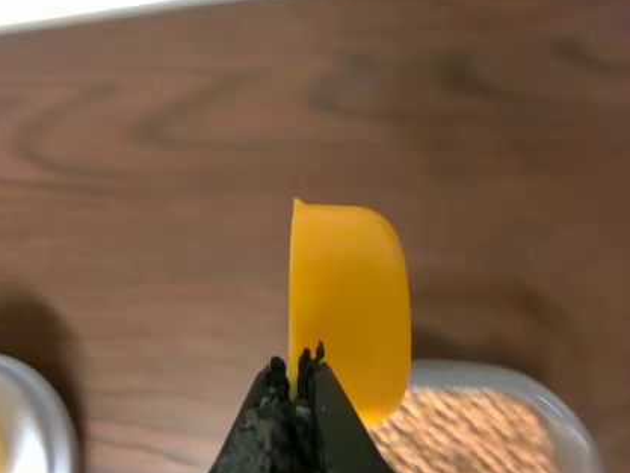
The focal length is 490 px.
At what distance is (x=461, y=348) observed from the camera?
0.325m

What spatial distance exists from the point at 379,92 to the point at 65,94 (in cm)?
24.8

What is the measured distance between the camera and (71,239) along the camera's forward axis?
14.15 inches

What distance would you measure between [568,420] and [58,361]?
0.328 m

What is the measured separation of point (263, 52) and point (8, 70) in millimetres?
217

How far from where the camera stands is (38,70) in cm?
38.2

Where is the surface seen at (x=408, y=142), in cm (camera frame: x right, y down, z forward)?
(6.5, -6.6, 34.6)

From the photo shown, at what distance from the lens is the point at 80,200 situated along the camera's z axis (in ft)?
1.192

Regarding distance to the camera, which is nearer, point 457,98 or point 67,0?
point 457,98

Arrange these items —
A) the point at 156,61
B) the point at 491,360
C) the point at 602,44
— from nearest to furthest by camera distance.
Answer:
1. the point at 491,360
2. the point at 602,44
3. the point at 156,61

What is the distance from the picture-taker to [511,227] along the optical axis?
33.3cm

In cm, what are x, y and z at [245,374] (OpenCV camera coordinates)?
(-4.8, 9.4, 33.5)

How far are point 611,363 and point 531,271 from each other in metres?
0.072

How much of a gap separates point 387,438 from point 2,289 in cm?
30.2

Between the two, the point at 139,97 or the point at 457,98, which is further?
the point at 139,97

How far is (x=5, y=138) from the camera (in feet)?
1.236

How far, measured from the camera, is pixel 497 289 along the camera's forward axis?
0.328 metres

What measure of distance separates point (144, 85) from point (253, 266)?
0.168 metres

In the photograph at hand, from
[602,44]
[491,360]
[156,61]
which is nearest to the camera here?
[491,360]

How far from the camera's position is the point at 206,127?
36.2 centimetres

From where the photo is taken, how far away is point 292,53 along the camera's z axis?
36.3 cm

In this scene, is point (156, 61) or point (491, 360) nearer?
point (491, 360)

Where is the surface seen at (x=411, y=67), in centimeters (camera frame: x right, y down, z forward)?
(6.8, -12.1, 35.4)
